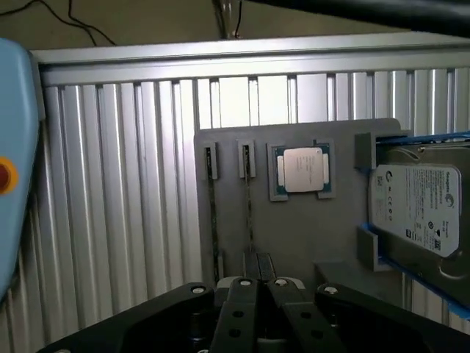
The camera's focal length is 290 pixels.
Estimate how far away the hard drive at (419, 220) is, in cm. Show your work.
Actual size ≈ 10.0 cm
Edges: (419, 143), (419, 279)
Size in pixels = 279 - 143 = 136 px
Distance = focal length * actual size / size in pixels = 290 * 10.0 / 136 = 21.3 cm
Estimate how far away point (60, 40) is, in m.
1.123
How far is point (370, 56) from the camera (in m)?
0.293
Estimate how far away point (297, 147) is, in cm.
28.8
